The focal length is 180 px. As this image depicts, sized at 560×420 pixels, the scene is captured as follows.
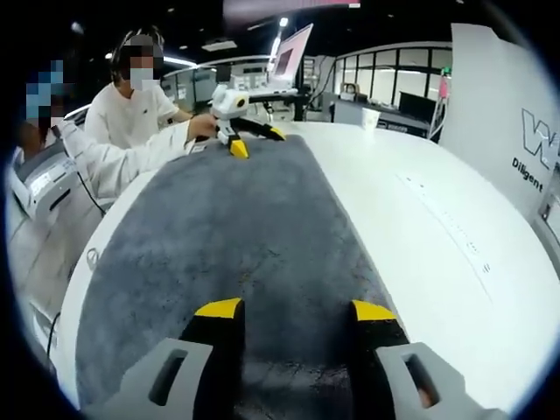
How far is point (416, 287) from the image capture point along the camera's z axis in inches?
5.49

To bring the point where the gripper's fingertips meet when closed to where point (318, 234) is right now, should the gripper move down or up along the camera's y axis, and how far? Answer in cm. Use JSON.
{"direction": "up", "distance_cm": 3.9}

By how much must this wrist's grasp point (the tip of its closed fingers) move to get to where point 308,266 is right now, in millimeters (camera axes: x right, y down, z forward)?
(5, -12, 33)

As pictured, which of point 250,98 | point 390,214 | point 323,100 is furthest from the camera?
point 323,100

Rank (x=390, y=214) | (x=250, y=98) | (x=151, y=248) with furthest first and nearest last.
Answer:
(x=250, y=98), (x=390, y=214), (x=151, y=248)

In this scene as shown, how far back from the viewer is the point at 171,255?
16.1 centimetres

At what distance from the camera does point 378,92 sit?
3.598 meters

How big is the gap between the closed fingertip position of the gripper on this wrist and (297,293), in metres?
0.014

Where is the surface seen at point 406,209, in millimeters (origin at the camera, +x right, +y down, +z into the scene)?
(171, -12, 235)

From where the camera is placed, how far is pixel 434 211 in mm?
235

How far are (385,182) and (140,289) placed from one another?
379 millimetres

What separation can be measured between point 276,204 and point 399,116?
8.020 ft

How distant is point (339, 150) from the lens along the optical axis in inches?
15.87

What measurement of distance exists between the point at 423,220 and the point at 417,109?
140.40 inches

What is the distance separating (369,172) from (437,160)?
390 millimetres

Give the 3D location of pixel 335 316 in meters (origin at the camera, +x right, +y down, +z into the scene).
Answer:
(0.034, 0.074, 0.124)

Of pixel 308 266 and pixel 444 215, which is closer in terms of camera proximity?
pixel 308 266

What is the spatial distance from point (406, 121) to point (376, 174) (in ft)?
7.700

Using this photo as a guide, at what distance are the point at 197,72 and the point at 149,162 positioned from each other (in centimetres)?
684.6

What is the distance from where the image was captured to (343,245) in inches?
7.08

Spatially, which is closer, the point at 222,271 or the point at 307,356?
the point at 307,356

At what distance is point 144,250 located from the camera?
0.530ft

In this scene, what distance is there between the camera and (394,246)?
0.594ft

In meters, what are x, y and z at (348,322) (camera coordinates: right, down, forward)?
(0.044, 0.079, 0.119)

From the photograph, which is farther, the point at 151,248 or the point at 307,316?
the point at 151,248

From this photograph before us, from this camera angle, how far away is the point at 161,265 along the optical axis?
0.150m

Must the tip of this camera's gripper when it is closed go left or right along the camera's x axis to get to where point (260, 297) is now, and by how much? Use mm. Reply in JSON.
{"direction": "left", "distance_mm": 35}
